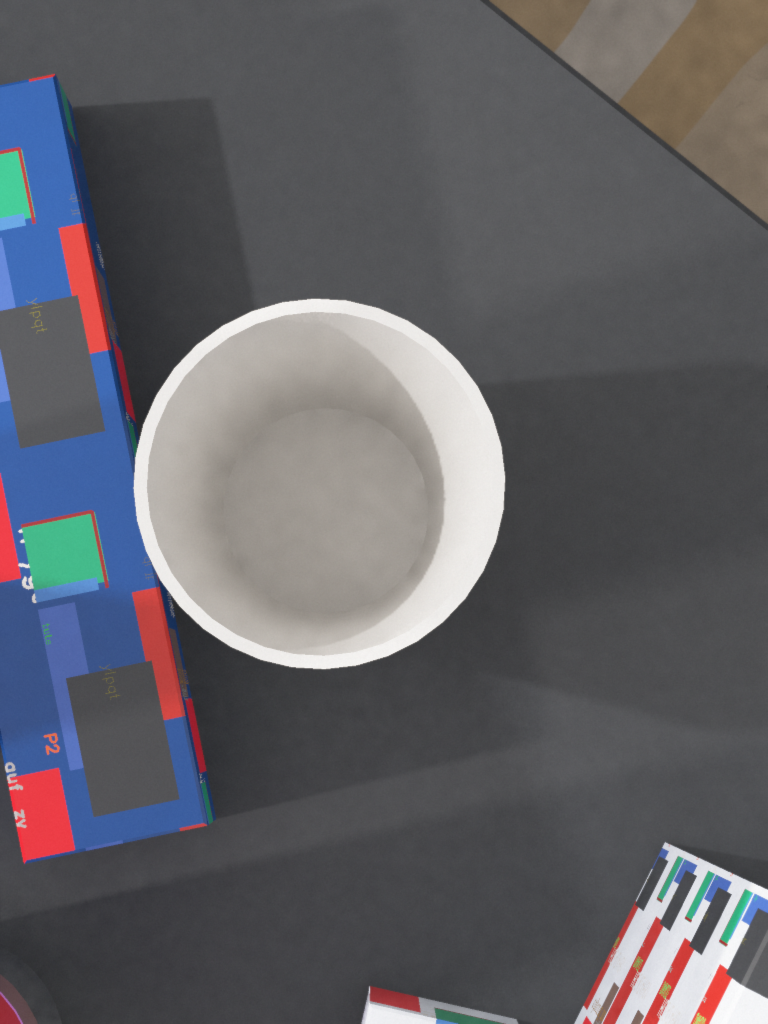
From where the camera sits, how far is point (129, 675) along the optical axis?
2.225ft

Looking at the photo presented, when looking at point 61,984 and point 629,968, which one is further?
point 61,984

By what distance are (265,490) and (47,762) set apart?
0.311 feet

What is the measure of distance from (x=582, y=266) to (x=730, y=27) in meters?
0.653

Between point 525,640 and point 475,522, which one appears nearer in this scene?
point 475,522

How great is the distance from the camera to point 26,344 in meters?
0.684

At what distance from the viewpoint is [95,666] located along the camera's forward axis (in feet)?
2.226

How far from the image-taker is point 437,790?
715 millimetres

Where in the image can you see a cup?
(319, 483)

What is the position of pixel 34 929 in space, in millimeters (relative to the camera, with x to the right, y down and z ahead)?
(-92, 109, 712)

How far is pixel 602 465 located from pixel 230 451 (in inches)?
3.90

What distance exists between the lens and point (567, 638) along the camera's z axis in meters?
0.718

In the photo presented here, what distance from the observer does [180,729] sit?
67.7cm

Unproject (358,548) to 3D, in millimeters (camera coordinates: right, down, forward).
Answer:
(-7, 10, 716)

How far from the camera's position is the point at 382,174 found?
727 mm

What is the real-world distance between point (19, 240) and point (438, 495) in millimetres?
125

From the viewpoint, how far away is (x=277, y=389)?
2.265 feet
